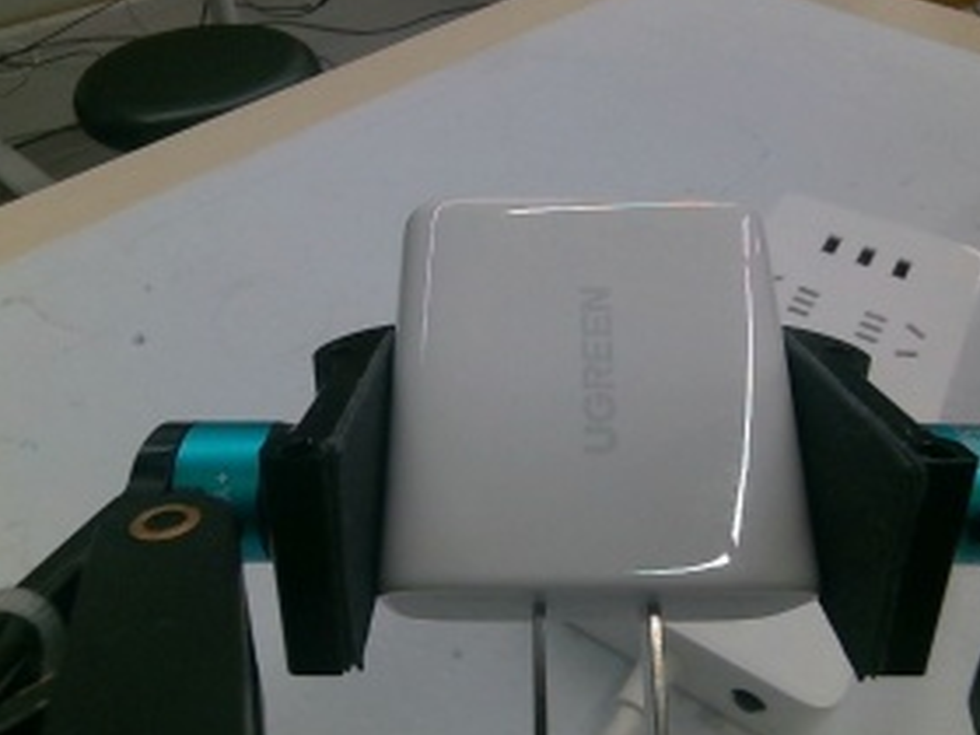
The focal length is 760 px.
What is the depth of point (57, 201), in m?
0.390
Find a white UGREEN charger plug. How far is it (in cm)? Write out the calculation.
Position in the image: (600, 474)
Endpoints: (391, 475), (800, 482)
Size in the image = √((800 − 391)² + (482 − 475)²) = 409 px
Actual size ≈ 4.9 cm
Distance = focal length × actual size ÷ size in the image = 760 × 4.9 ÷ 409 = 9.1 cm
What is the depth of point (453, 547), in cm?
8.7
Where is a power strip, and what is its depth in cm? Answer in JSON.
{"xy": [876, 281], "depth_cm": 29.3}
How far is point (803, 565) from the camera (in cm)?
8.7
